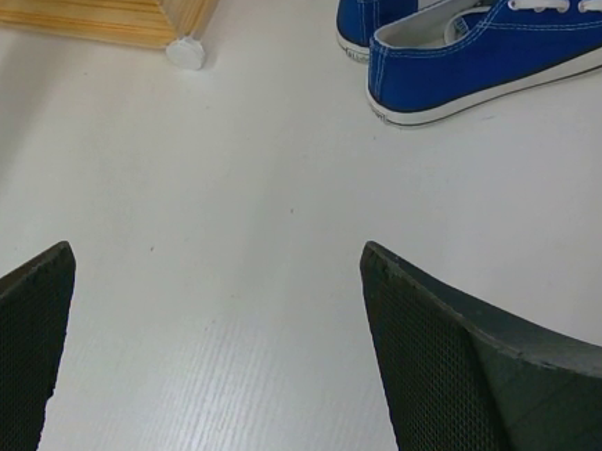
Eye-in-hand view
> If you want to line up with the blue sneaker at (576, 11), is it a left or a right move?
Right
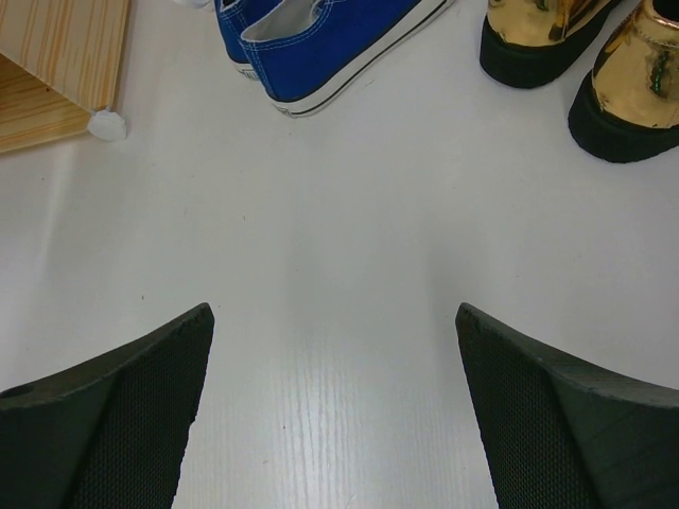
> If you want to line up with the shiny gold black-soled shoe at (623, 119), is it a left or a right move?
Right
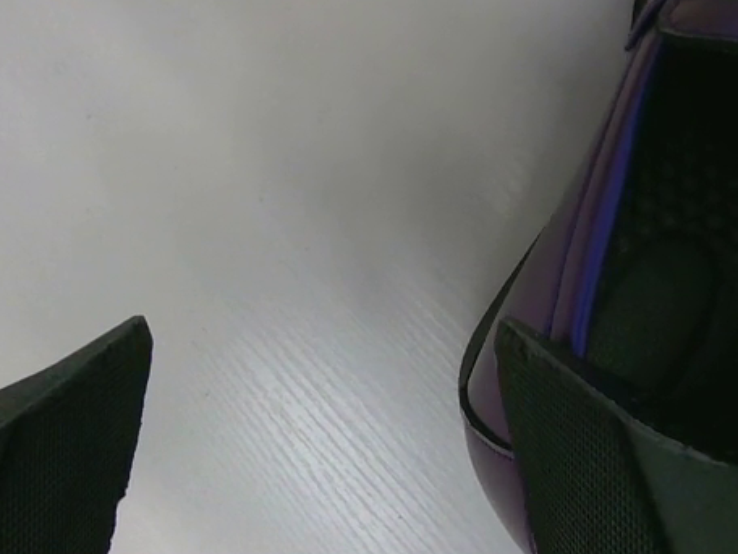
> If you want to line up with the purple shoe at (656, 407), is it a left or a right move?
Right
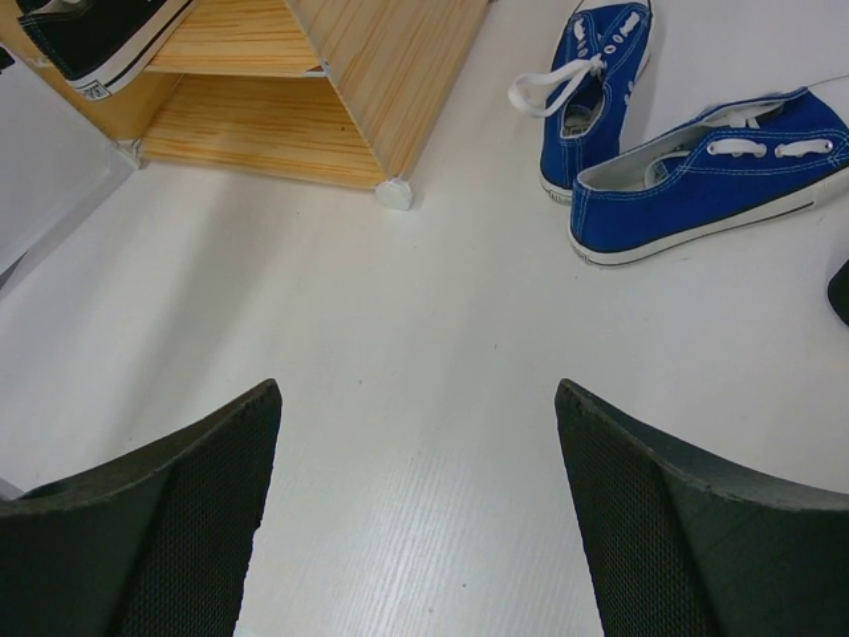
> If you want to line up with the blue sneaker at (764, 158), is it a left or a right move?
Right
